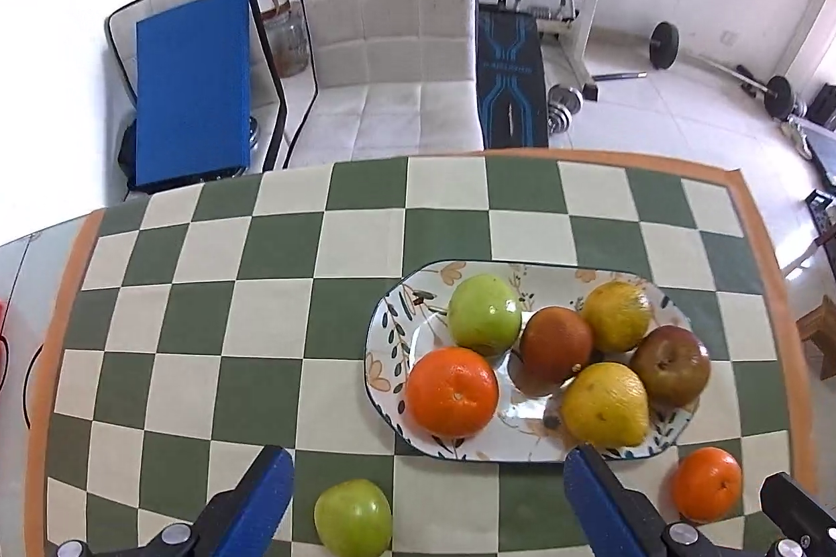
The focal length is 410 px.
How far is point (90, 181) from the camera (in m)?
0.669
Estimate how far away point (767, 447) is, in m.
0.287
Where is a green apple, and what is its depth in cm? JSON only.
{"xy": [354, 519], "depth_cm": 24.3}
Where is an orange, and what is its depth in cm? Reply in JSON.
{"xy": [451, 388], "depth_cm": 25.9}
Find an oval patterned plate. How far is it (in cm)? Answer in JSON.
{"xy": [406, 327], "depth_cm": 32.3}
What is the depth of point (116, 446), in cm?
30.2
